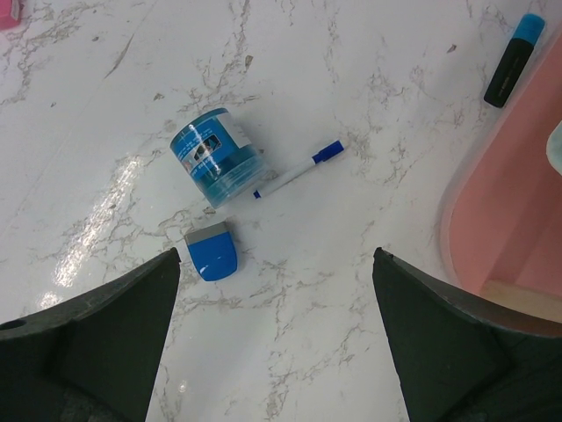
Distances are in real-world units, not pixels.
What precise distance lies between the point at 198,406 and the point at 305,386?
0.368ft

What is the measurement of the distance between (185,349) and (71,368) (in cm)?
30.3

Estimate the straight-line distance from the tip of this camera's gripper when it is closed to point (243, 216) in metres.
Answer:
0.213

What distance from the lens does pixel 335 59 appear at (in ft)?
1.214

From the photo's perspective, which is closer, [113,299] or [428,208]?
[113,299]

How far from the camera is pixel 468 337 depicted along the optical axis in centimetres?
7.4

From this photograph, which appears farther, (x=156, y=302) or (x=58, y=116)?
(x=58, y=116)

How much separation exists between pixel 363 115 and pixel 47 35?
33.2cm

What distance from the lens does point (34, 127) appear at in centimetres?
33.8

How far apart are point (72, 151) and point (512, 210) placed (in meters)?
0.455

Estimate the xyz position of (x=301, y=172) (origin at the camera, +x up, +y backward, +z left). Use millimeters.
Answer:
(41, -361, -23)

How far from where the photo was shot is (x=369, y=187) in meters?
0.372

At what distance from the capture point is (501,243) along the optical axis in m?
0.354

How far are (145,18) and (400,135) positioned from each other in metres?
0.296

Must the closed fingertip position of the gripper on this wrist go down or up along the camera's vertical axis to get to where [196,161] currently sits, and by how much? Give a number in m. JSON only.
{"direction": "up", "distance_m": 0.064}

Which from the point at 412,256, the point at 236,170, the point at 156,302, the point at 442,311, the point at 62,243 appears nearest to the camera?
the point at 442,311

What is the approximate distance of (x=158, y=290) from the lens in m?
0.124

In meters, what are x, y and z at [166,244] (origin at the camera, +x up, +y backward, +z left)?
(-0.034, -0.350, 0.115)

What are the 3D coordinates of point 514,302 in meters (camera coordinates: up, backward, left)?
(-0.083, -0.309, -0.213)

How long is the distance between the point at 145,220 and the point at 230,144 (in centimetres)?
12.6

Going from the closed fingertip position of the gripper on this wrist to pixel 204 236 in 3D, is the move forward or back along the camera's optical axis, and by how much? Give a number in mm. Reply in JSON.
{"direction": "forward", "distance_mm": 183}

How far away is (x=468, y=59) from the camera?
15.18 inches

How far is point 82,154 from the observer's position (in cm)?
34.2

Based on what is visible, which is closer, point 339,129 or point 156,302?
point 156,302

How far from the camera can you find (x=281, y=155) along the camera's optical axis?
1.190 ft

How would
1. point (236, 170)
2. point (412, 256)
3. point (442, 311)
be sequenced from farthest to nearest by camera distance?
point (412, 256) > point (236, 170) > point (442, 311)

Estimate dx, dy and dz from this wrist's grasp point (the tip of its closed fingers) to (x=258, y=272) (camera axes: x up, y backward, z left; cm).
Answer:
(-4.2, -21.0, 2.0)
